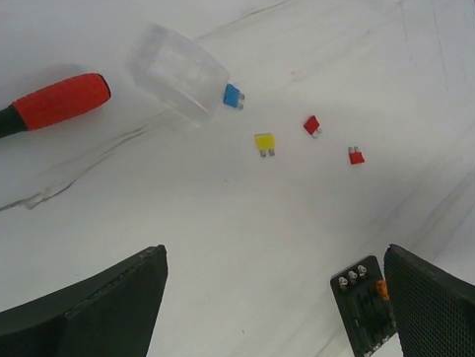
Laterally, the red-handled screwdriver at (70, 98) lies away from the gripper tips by 4.8in to the left.
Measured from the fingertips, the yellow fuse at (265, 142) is 8.5in away.
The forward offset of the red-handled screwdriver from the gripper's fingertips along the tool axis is 4.8in.
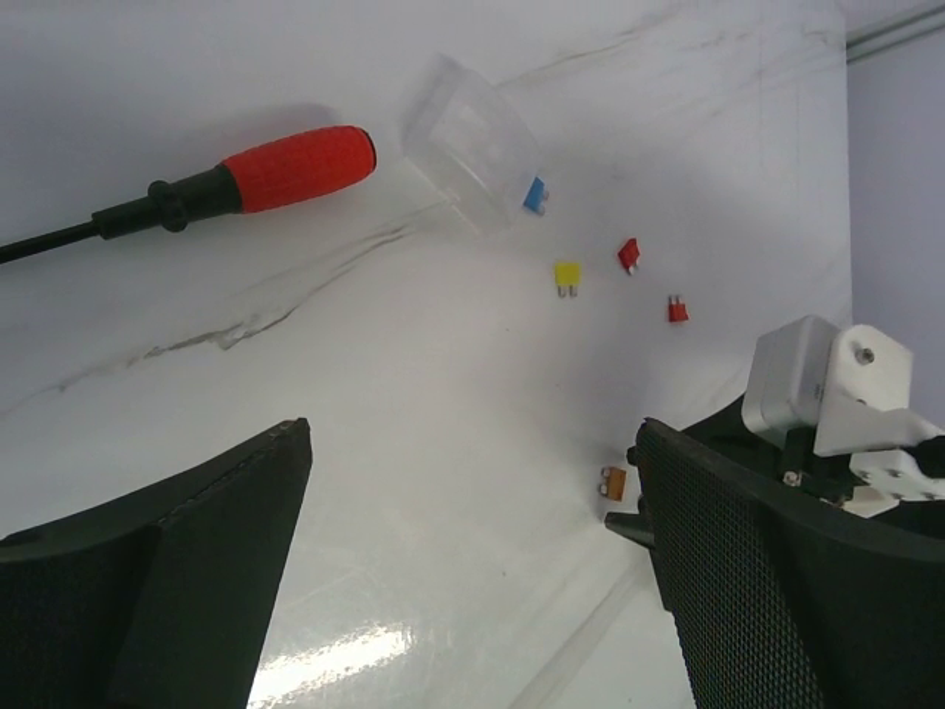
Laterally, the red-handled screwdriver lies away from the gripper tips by 2.0in to the left.
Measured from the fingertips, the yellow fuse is 7.8in away.
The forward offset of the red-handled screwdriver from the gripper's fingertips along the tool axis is 4.0in.
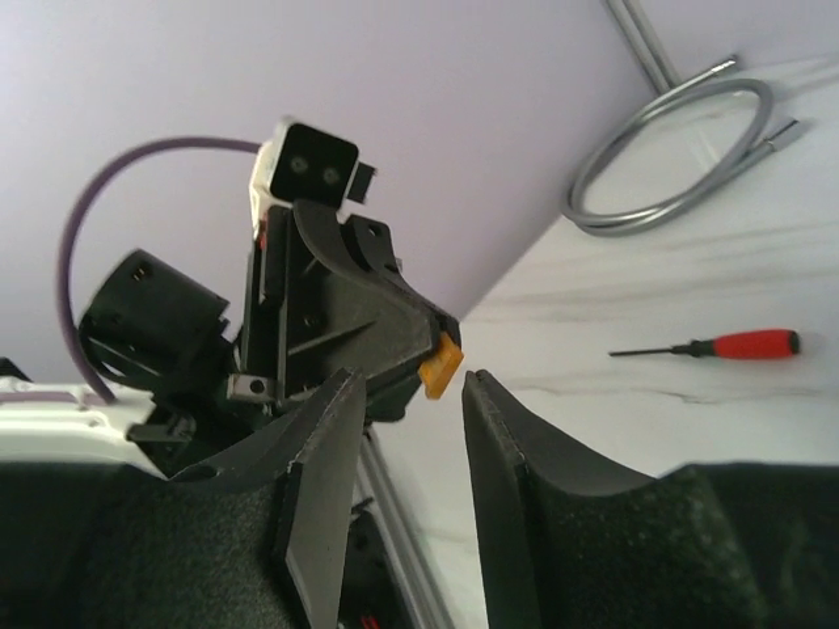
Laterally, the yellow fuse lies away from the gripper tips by 0.4in to the right.
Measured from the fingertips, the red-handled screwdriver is 14.2in away.
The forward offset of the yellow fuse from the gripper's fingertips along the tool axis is 0.3in.
